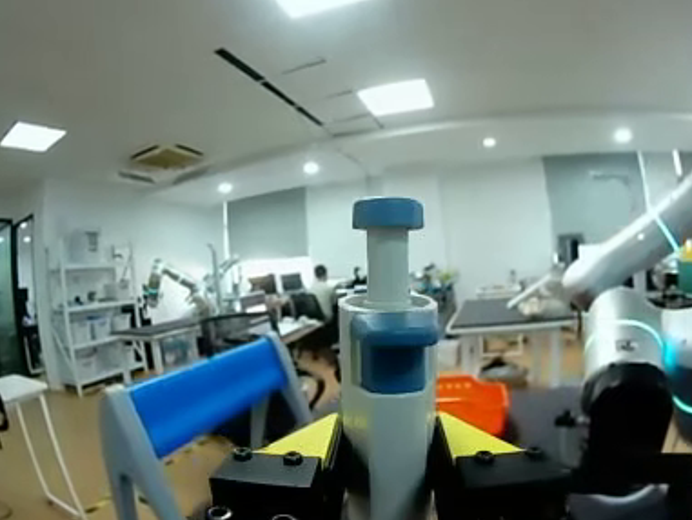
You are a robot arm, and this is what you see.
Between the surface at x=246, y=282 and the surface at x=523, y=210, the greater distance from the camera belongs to the surface at x=523, y=210.
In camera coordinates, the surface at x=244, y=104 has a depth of 3.15 meters.
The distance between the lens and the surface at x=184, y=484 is 1.81 meters.
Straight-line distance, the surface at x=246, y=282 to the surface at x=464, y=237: 3.18 meters.
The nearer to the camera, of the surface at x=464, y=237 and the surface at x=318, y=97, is the surface at x=318, y=97.
